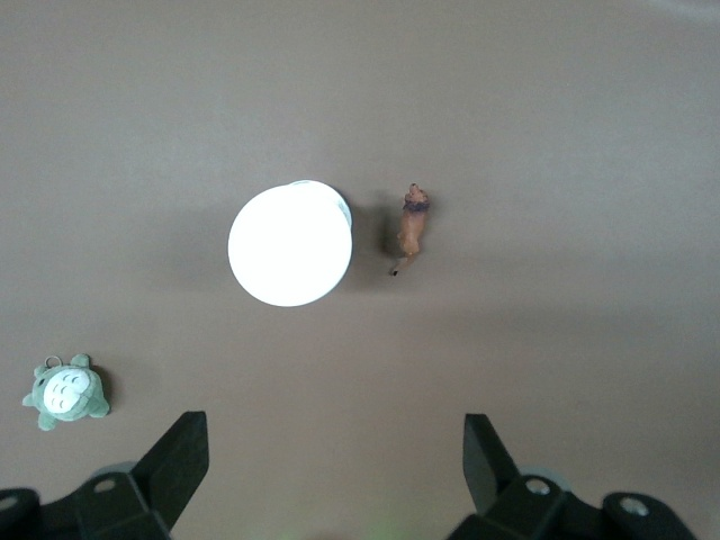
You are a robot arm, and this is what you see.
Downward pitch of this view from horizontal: 82°
